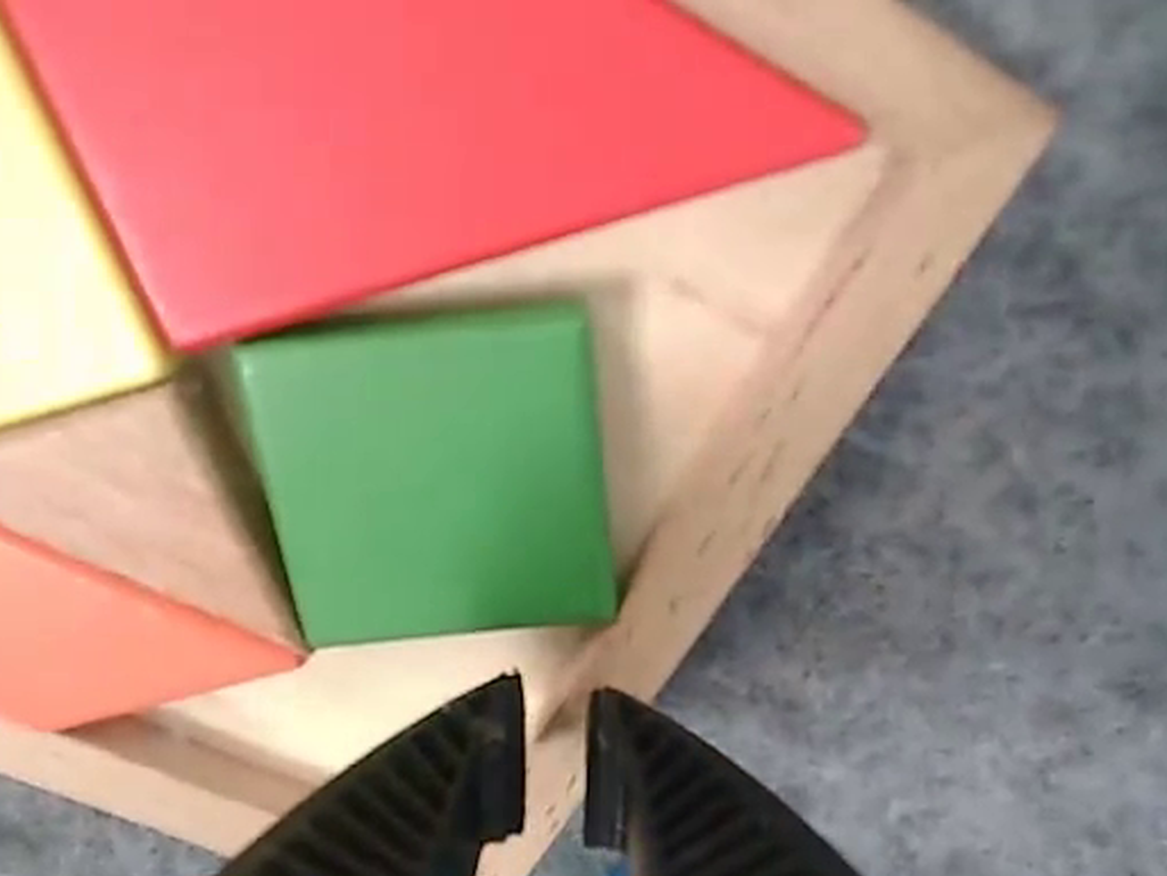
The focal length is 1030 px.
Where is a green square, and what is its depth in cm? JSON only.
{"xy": [426, 444], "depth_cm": 10.8}
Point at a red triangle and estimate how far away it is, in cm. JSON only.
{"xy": [294, 158], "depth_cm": 9.5}
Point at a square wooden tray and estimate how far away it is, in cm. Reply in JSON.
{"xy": [754, 306], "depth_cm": 10.6}
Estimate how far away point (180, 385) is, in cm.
10.6
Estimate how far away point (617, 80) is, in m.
0.090
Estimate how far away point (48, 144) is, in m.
0.095
